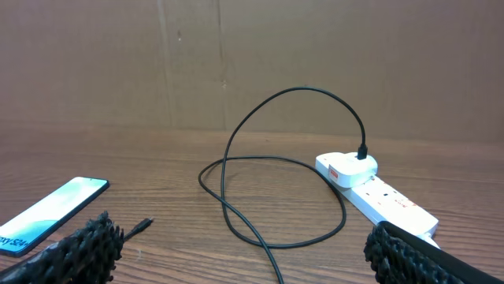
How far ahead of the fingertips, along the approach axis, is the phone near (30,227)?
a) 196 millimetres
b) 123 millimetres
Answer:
a
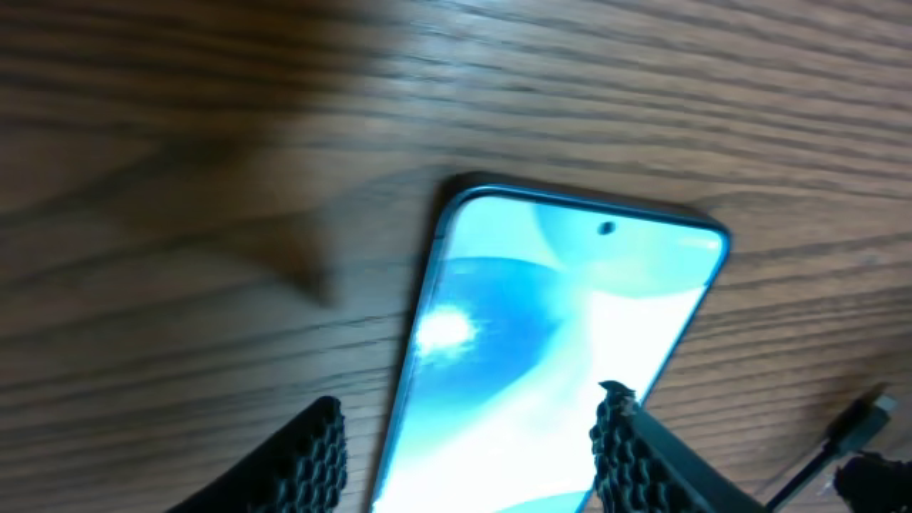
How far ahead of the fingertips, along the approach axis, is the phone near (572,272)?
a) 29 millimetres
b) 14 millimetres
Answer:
a
